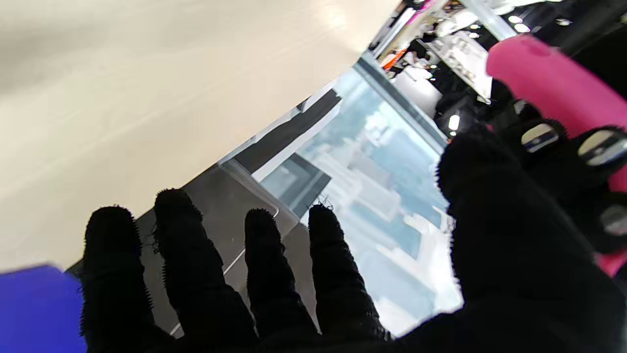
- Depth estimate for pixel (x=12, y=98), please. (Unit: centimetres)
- Depth: 13.5 centimetres.
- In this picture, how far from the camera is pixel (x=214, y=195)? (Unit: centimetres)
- 53.4 centimetres.
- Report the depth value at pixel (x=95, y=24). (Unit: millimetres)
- Depth: 143 millimetres.
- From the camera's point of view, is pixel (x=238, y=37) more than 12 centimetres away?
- yep
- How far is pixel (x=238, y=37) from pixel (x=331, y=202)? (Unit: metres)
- About 0.445 metres apart.
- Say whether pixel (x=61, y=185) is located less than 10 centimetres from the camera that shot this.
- nope
